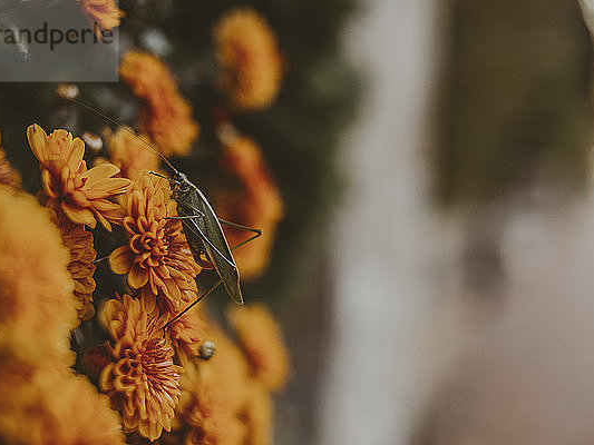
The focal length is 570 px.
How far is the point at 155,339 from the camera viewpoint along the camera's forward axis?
0.20 m

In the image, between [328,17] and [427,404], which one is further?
[427,404]

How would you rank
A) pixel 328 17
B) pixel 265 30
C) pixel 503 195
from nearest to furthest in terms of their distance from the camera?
pixel 265 30 → pixel 328 17 → pixel 503 195

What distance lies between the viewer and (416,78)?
98 centimetres

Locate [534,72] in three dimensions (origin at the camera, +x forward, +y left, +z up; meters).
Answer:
(1.20, -0.50, 0.31)

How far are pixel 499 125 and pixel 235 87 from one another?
0.95 metres

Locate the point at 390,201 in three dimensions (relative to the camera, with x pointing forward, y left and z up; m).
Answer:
(0.89, -0.15, 0.03)

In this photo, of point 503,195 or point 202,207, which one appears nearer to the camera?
point 202,207

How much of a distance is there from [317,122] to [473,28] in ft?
2.52

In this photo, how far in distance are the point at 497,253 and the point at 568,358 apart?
0.30 metres

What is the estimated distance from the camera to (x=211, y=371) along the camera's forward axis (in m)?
0.25

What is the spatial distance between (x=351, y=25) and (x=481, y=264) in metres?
0.93

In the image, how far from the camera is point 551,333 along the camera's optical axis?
4.71 ft

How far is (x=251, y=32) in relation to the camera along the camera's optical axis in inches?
16.4

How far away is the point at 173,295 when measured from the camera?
20 cm

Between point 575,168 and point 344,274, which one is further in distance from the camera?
point 575,168

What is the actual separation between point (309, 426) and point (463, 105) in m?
0.77

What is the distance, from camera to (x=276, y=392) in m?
0.50

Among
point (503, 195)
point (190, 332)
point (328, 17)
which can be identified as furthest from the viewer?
point (503, 195)

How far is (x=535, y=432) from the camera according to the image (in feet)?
4.08

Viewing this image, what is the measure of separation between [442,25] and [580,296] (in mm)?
891

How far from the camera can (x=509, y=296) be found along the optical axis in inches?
58.0

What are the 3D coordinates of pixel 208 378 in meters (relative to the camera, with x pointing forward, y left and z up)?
(0.25, 0.04, -0.07)
